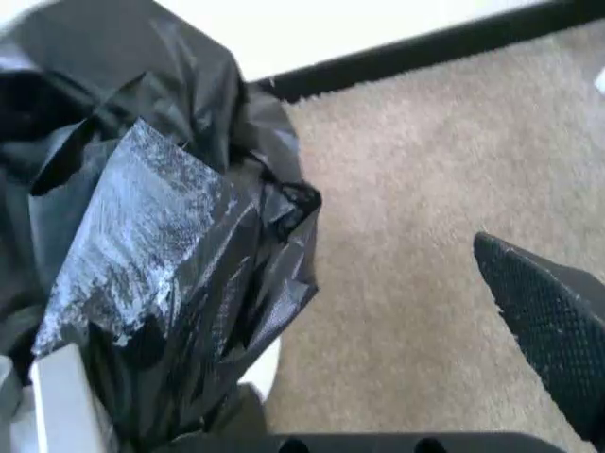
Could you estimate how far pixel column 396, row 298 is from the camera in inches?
16.3 in
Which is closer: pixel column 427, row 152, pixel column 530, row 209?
pixel column 530, row 209
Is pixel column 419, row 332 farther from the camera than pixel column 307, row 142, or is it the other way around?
pixel column 307, row 142
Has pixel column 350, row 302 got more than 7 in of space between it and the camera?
yep
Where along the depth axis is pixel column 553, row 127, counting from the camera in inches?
18.8 in
